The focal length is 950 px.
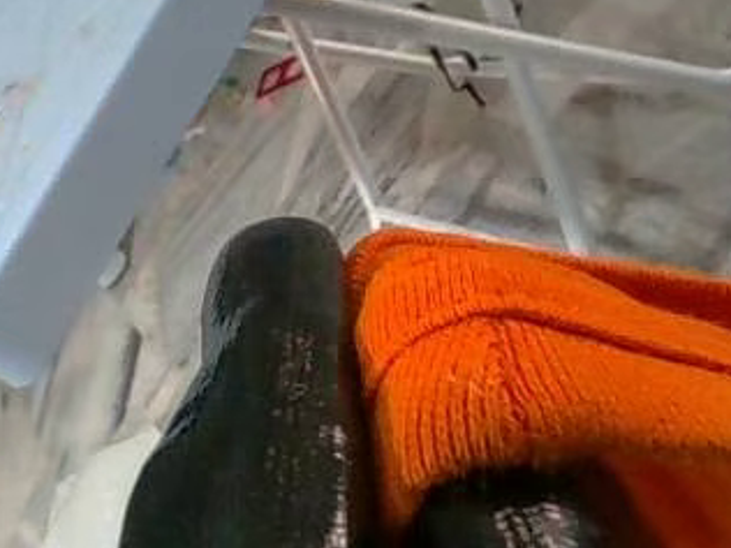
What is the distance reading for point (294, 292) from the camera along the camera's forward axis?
0.236 feet

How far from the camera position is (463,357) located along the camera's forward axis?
6.3 cm

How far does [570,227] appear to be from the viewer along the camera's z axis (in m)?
0.86

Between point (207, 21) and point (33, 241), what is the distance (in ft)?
0.39

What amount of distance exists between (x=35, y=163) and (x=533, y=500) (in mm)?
382

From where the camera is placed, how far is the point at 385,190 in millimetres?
1359

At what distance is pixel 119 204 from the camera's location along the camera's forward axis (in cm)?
39.5

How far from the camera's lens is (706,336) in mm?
82

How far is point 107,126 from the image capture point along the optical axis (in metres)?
0.39

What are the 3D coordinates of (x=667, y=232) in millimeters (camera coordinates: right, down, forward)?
(317, -46, 1019)

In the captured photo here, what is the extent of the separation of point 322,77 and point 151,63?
663 millimetres

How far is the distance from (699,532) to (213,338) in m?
0.06

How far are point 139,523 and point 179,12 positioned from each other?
36.2 centimetres

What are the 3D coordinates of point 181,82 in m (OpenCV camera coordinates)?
(-0.080, -0.084, 0.399)

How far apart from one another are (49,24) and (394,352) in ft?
1.56

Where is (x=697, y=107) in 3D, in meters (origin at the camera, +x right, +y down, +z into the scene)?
(0.366, -0.187, 1.061)

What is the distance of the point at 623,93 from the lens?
1.14 metres

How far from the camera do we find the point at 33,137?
42.1 centimetres
